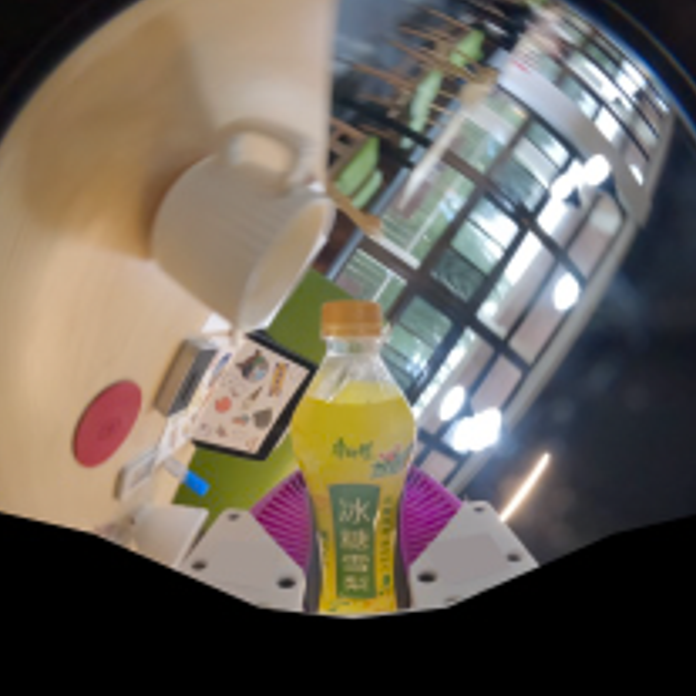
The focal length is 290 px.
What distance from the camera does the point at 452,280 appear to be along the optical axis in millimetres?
2837

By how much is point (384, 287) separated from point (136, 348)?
114.15 inches

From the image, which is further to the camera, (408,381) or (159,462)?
(408,381)

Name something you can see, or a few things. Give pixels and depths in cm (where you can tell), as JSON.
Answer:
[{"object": "printed card", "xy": [230, 398], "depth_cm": 49.4}, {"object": "pale table", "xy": [79, 247]}, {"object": "white cup", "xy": [240, 230], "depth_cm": 11.4}]

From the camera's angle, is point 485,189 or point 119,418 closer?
point 119,418

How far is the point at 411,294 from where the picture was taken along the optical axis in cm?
292.7

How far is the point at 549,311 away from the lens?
8.913ft

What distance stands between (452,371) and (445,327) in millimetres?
473

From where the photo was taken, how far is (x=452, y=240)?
2.755 metres

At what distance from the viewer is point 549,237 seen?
2511mm

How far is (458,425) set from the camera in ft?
10.015

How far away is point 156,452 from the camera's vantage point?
32.6 cm

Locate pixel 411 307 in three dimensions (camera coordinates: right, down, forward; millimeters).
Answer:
(650, -414, 2937)

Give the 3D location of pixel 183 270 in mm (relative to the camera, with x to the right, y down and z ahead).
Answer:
(-83, -39, 127)

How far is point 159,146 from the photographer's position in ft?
0.299

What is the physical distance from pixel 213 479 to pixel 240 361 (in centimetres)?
99.2

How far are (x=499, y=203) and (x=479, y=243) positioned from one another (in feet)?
1.787

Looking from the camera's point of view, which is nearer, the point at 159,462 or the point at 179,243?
the point at 179,243
